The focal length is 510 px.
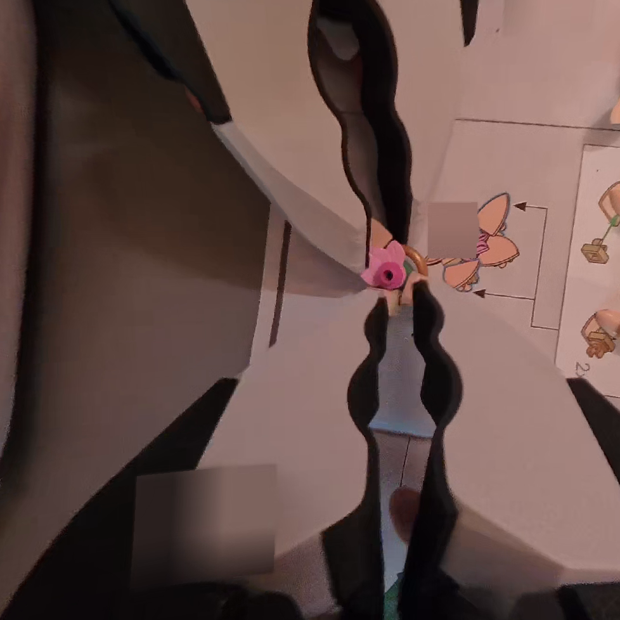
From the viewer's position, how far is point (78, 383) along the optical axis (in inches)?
7.90

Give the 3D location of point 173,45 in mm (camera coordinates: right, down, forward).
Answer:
(-25, -51, 110)

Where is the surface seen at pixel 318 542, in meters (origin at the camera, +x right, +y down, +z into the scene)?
(0.002, 0.030, 0.066)

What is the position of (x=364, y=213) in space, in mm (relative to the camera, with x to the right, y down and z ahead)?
(16, -25, 137)

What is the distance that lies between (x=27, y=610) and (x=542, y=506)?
0.210 ft

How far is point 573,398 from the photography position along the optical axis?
0.081m

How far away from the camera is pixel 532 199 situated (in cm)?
14.9

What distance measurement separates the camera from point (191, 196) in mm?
189

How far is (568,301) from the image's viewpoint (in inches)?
5.65

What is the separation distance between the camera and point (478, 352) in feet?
0.313

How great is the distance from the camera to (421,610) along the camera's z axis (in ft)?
0.499

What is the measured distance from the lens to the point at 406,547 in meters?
0.155

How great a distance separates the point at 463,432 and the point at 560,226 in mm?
96

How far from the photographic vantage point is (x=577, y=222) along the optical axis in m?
0.144
